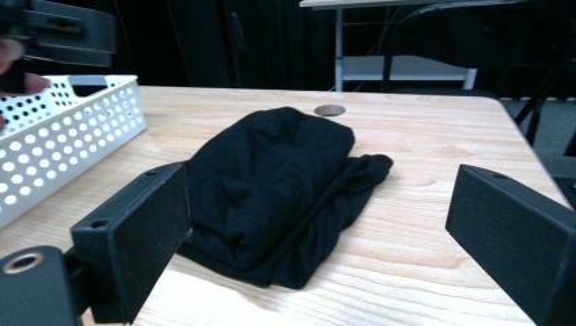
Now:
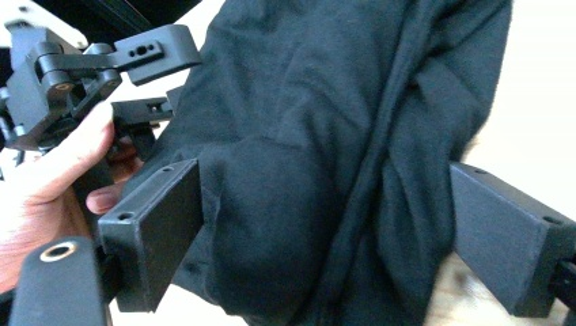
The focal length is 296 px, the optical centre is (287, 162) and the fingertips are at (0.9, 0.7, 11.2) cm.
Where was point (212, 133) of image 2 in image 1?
[226, 173]
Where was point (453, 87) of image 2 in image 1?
[345, 207]
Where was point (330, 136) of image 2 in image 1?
[298, 200]
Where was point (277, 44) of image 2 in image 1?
[275, 152]
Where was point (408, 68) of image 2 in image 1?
[332, 191]
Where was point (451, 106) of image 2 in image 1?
[342, 212]
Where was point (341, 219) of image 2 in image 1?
[289, 234]
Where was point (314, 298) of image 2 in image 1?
[266, 260]
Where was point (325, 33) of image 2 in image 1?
[305, 161]
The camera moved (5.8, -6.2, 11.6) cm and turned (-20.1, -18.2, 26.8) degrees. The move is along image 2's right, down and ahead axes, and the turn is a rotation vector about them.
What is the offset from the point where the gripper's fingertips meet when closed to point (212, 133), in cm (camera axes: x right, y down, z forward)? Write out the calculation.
In image 1: (226, 173)
Lens distortion: small
Corrected for the turn = (226, 173) rotated by (20.1, 18.2, -26.8) degrees = (305, 75)
Parallax in x = 305 - 212 = 93 px
Pixels from centre = 305 - 287 = 18 px
Depth = (focal length · move right - pixels from centre · move ahead) / parallax = (296 · 5.8 - 18 · 11.6) / 93 = (1716.8 - 208.8) / 93 = 1508 / 93 = 16.2 cm
Right of the camera = (x - centre x) · depth / focal length = (212 - 287) · 16.2 / 296 = -4.1 cm
Down from the camera = (y - centre y) · depth / focal length = (133 - 162) · 16.2 / 296 = -1.6 cm
From the fingertips = (right, down, depth) - fingertips = (-4.1, -1.6, 16.2) - (0.9, 0.7, 11.2) = (-5.0, -2.3, 5.0) cm
Between the fingers? no
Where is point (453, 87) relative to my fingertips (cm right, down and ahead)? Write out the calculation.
In image 1: (345, 207)
Lens distortion: small
Corrected for the turn = (345, 207) rotated by (20.1, 18.2, -26.8) degrees = (444, 43)
Parallax in y = 43 - 87 = -44 px
Pixels from centre = 43 - 162 = -119 px
Depth = (focal length · move down - pixels from centre · move ahead) / parallax = (296 · (-6.2) - (-119) · 11.6) / (-44) = (-1835.2 - (-1380.4)) / (-44) = -454.8 / (-44) = 10.3 cm
Right of the camera = (x - centre x) · depth / focal length = (453 - 287) · 10.3 / 296 = 5.8 cm
Down from the camera = (y - centre y) · depth / focal length = (87 - 162) · 10.3 / 296 = -2.6 cm
From the fingertips = (right, down, depth) - fingertips = (5.8, -2.6, 10.3) - (0.9, 0.7, 11.2) = (4.9, -3.3, -0.9) cm
Between the fingers? no
